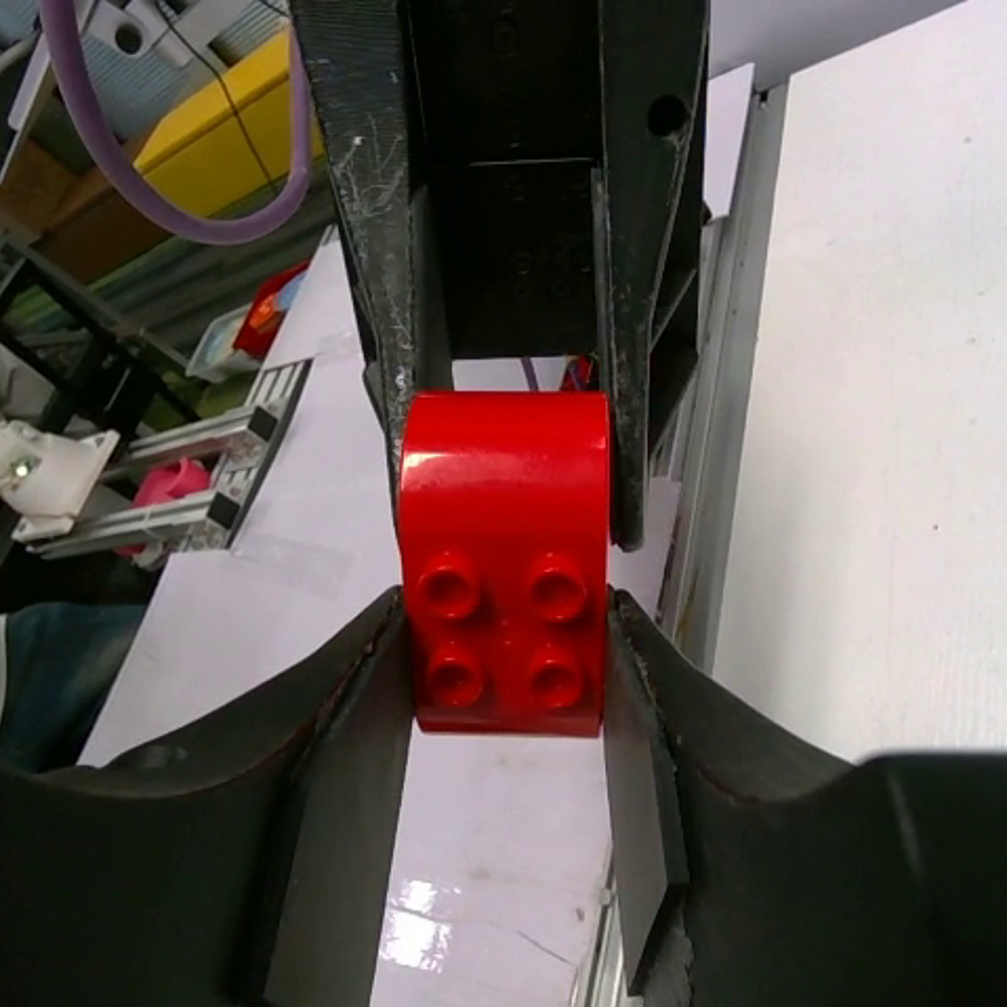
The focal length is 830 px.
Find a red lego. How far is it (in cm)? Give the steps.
Position in the image: (501, 492)
Edge pixels: (503, 394), (503, 730)
Span in pixels = 730 - 394 = 336 px
Real span ≈ 5.5 cm
Distance = focal length * real span / span in pixels = 830 * 5.5 / 336 = 13.6 cm
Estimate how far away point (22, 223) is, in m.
3.982
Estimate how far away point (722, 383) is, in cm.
55.3
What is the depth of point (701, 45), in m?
0.155
